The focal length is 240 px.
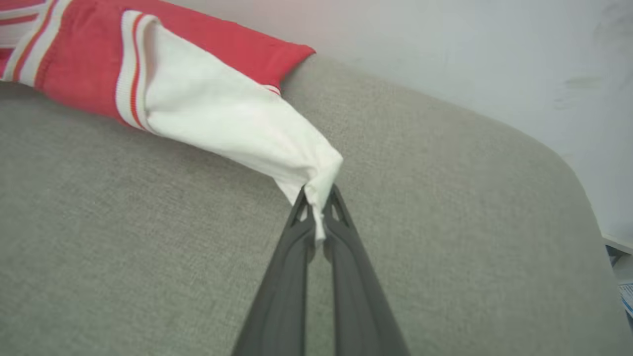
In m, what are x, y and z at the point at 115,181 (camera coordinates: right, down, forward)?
(-0.140, 0.004, 0.164)

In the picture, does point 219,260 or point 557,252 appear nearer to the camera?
point 219,260

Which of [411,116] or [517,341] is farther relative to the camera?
[411,116]

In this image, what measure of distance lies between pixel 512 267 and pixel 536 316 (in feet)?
0.128

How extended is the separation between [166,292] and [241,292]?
43 millimetres

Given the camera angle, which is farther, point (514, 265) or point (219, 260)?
point (514, 265)

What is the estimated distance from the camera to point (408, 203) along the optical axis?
0.211 meters

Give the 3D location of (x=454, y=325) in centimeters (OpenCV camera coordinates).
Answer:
(9.8, 10.5, 16.5)

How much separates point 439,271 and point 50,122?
323 millimetres

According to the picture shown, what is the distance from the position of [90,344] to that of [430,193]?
262mm

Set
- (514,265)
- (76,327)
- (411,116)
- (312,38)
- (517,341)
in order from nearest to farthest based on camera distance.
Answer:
1. (76,327)
2. (517,341)
3. (514,265)
4. (411,116)
5. (312,38)

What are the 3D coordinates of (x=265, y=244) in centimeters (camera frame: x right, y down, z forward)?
(-3.5, 4.7, 16.6)

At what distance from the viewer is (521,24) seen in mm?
333

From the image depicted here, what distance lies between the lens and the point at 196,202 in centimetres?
17.0

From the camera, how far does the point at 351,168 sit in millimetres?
218

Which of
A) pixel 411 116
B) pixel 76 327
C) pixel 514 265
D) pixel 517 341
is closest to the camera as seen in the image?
pixel 76 327

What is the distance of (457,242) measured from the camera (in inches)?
7.94

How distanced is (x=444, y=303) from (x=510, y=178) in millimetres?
184

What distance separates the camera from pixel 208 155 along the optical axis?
0.190 metres

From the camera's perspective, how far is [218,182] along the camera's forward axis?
0.181 metres

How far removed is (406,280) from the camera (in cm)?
17.5

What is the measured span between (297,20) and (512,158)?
0.399m

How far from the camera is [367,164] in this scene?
22.5 centimetres
